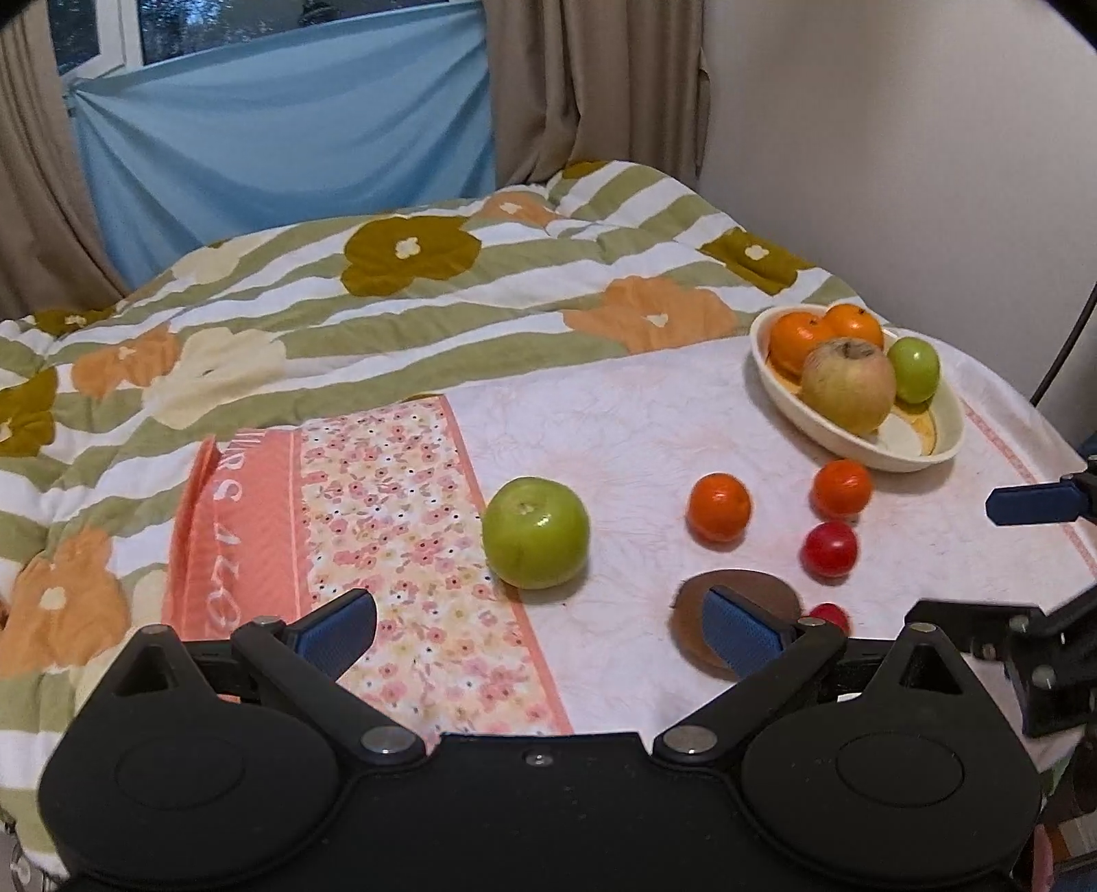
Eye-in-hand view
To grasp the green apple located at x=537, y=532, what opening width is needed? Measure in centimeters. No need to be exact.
5
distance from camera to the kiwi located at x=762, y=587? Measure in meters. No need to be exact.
0.22
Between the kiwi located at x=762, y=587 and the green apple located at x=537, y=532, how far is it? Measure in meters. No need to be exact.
0.11
